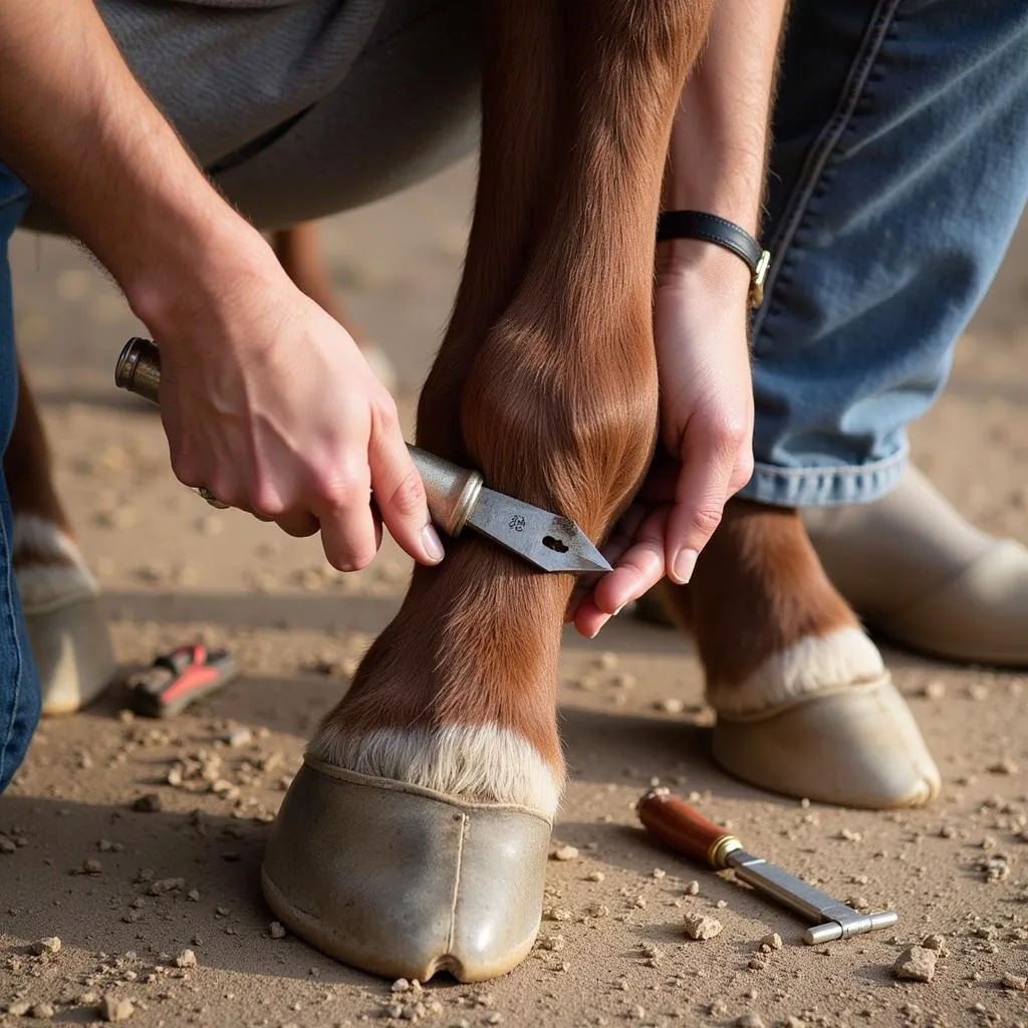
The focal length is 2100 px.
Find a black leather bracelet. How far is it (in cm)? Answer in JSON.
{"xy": [719, 239], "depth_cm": 114.2}
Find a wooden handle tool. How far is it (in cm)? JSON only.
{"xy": [753, 868], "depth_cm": 112.4}
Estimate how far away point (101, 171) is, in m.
0.964
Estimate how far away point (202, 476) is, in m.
1.012
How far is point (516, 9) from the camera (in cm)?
111.1
